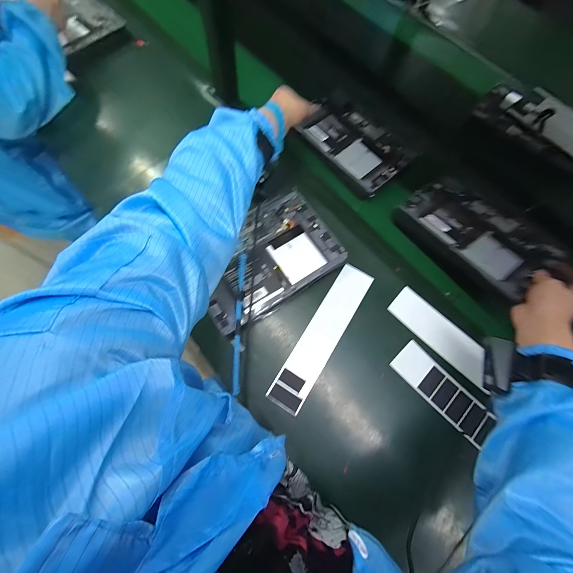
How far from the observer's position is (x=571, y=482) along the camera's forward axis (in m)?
0.25

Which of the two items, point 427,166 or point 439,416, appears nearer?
point 439,416

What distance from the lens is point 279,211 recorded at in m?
0.50

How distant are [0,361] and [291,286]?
0.36m

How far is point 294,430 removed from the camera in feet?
1.33

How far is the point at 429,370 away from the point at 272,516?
1.165 ft

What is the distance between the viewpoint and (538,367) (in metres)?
0.34

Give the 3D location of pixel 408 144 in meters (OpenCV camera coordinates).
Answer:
(0.266, -0.309, 0.580)

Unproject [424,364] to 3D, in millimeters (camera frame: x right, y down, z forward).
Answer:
(232, 131, 448)

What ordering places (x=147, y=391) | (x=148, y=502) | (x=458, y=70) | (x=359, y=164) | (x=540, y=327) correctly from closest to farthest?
1. (x=148, y=502)
2. (x=147, y=391)
3. (x=540, y=327)
4. (x=359, y=164)
5. (x=458, y=70)

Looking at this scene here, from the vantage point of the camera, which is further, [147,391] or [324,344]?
[324,344]

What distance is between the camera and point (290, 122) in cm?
45.9

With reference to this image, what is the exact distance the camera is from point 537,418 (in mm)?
302

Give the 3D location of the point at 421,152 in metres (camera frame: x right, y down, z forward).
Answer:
(0.290, -0.287, 0.573)

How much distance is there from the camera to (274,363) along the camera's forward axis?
17.22 inches

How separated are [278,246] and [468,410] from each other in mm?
412

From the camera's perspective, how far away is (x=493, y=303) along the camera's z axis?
1.481ft

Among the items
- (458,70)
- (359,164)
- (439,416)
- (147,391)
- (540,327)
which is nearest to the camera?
(147,391)

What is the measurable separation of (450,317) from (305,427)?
31.3cm

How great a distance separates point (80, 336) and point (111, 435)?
0.06 m

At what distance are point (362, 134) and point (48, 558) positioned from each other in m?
0.69

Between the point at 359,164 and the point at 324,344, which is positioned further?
the point at 359,164

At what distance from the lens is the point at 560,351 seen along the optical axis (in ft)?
1.10
